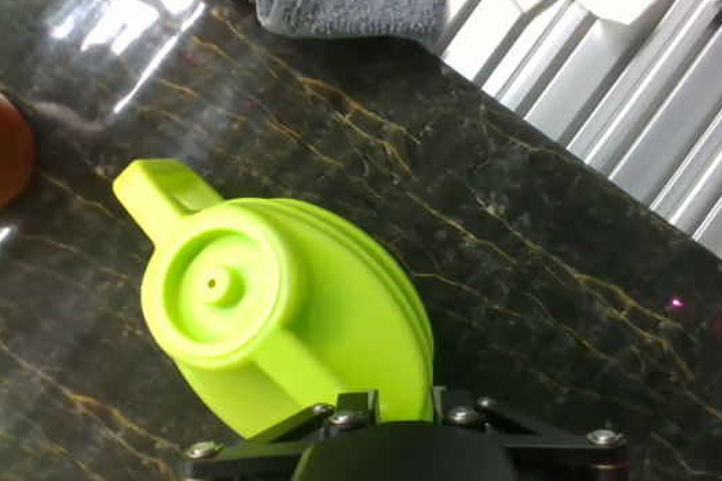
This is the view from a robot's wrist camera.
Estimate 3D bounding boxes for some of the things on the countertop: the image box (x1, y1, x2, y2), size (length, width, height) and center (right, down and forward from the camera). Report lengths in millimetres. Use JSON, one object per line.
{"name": "lime green plastic kettle", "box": [114, 159, 433, 437], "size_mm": [191, 119, 176], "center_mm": [-41, 23, 384]}

